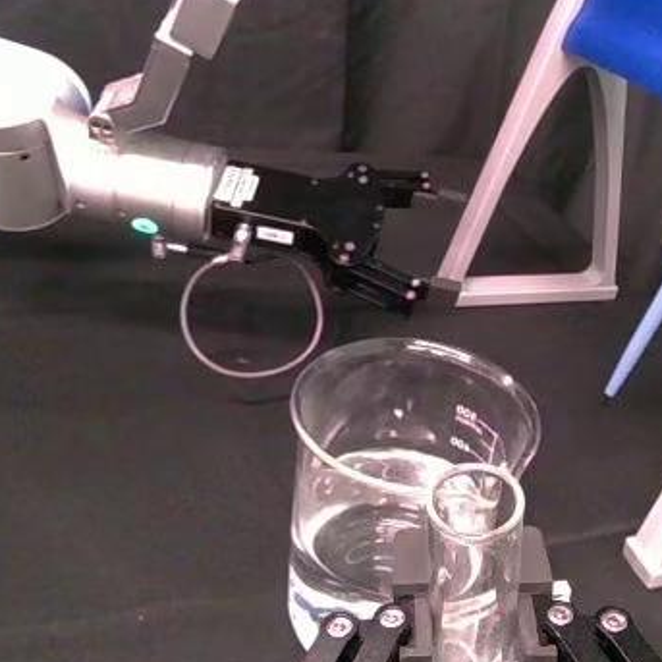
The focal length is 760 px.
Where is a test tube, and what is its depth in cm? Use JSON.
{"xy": [475, 504], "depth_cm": 14.3}
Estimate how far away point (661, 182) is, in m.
1.00
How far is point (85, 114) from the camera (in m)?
0.45
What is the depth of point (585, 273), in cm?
67.8
